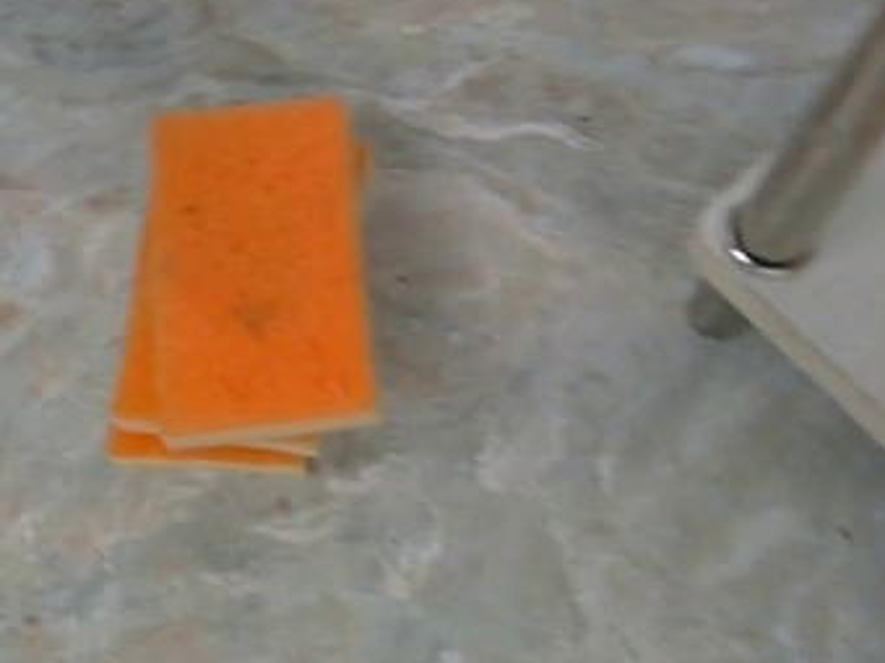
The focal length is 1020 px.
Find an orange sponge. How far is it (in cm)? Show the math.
Pixel: (256, 300)
Opposite edges: (154, 282), (359, 264)
Apparent size = √((359 − 154)² + (282 − 264)²) = 206 px
Real size ≈ 6.6 cm
Depth = focal length × real size ÷ apparent size = 1020 × 6.6 ÷ 206 = 32.7 cm
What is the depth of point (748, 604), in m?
0.351
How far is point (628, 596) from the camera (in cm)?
35.2
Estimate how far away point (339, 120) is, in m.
0.350
